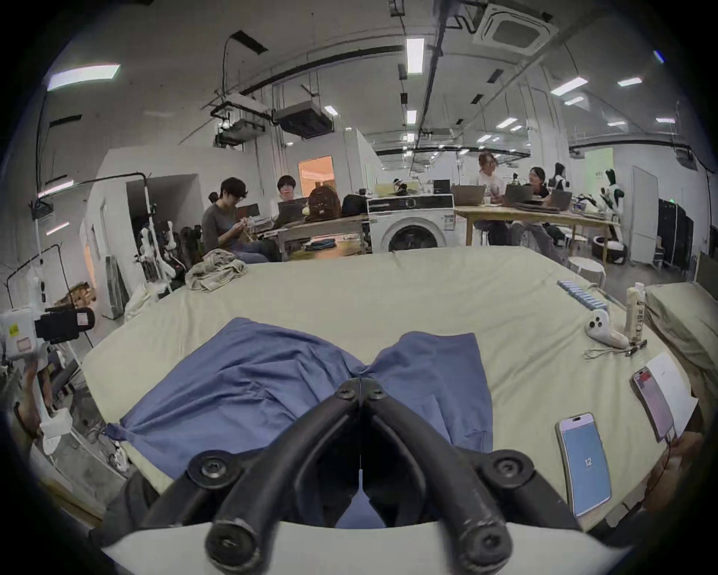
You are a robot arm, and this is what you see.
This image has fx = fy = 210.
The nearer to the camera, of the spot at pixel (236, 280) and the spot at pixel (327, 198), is the spot at pixel (236, 280).
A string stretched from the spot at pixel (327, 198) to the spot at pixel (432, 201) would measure 0.7 meters.
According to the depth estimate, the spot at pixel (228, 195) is 1.5 meters from the camera.
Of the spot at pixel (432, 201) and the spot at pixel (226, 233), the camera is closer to the spot at pixel (432, 201).
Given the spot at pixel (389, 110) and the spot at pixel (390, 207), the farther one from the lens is the spot at pixel (389, 110).
